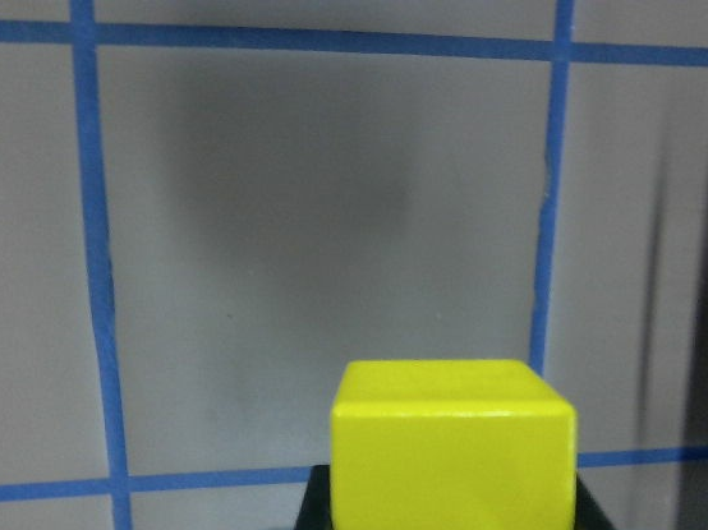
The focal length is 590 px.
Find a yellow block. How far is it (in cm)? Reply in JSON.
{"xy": [453, 485], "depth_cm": 12.5}
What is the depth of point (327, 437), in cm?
33.8
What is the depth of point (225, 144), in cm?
30.1
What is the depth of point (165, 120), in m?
0.295
